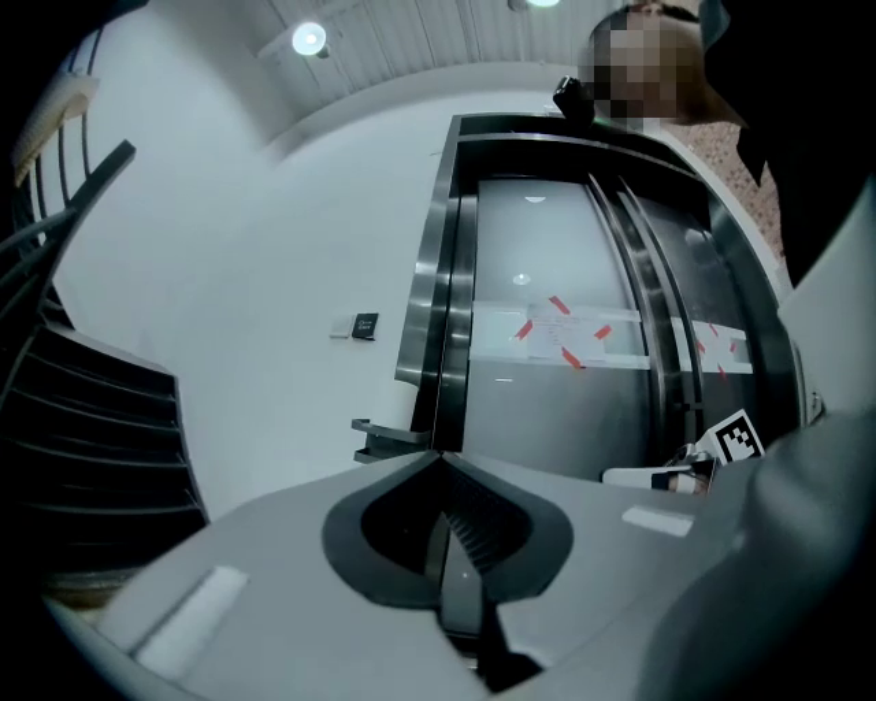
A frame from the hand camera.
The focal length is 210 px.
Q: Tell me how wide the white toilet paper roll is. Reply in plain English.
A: I'd put it at 79mm.
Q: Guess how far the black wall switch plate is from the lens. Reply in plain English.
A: It's 667mm away.
